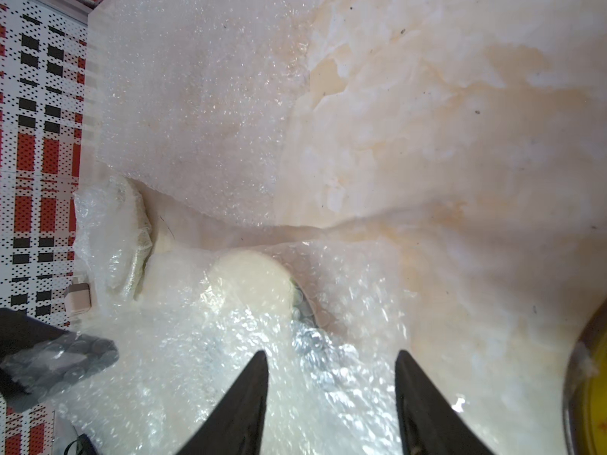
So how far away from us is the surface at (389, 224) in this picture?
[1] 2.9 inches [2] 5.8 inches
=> 2
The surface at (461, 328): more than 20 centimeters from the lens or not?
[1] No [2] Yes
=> 1
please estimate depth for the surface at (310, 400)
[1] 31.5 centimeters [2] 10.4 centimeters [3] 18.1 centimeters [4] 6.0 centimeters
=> 3
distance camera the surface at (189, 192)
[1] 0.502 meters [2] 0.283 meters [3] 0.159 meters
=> 2
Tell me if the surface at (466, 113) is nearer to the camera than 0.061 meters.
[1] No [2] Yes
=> 1
